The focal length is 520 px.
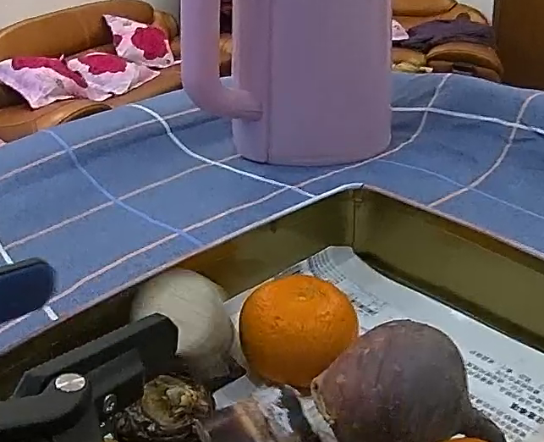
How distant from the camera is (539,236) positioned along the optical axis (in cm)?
29.1

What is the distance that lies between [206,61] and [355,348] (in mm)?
260

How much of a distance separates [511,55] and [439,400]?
14.162ft

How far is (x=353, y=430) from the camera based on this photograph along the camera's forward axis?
0.142 m

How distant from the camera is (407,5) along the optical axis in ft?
11.470

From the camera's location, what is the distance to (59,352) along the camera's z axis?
0.174 m

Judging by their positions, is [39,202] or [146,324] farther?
[39,202]

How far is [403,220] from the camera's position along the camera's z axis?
243mm

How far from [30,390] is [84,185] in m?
0.309

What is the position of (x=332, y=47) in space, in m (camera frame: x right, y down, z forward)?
(0.042, -0.133, 0.378)

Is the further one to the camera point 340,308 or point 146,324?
point 340,308

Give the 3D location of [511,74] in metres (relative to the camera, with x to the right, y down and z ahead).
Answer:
(1.887, -1.271, 3.829)

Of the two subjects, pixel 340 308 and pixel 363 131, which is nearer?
pixel 340 308

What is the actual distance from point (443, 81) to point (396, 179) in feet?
0.500

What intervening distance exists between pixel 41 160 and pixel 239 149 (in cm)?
16.6

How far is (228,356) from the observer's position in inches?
7.37

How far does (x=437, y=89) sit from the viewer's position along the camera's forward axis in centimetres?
45.5

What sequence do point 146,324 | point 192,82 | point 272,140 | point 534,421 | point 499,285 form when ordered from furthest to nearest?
point 272,140 → point 192,82 → point 499,285 → point 534,421 → point 146,324

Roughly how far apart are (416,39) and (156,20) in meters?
1.785

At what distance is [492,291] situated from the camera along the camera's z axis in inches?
8.42

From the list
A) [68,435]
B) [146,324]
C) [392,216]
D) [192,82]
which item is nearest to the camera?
[68,435]

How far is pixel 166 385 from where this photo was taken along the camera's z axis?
0.170m

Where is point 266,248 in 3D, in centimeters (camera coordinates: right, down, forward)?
(-0.2, 1.2, 23.3)
